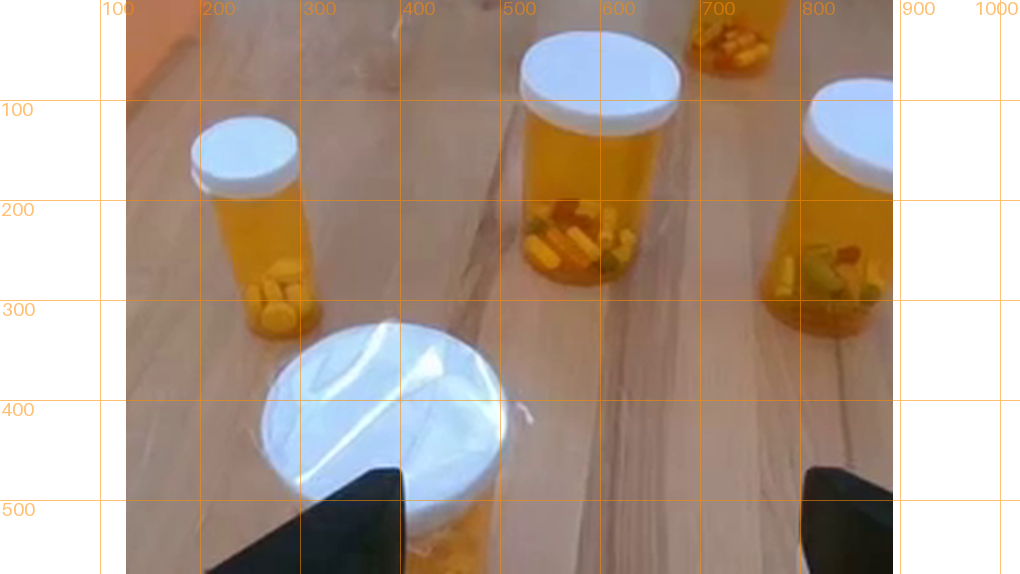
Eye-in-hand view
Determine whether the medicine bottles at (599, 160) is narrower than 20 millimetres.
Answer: no
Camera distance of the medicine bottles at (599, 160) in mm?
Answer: 236 millimetres
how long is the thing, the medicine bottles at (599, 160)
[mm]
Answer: 75 millimetres
